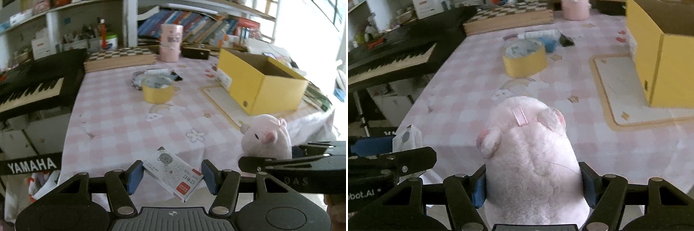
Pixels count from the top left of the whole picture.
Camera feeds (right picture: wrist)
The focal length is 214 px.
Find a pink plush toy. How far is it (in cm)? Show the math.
Position in the image: (531, 154)
Opposite edges: (486, 169), (576, 157)
Apparent size = sqrt((576 - 486)^2 + (169 - 157)^2) = 91 px
True size: about 4.6 cm
Distance from the camera = focal length * true size / apparent size = 214 * 4.6 / 91 = 10.8 cm
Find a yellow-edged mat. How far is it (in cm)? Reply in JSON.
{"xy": [613, 94], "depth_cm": 31.9}
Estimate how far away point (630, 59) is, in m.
0.388
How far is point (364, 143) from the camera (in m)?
0.151
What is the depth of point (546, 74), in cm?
38.9
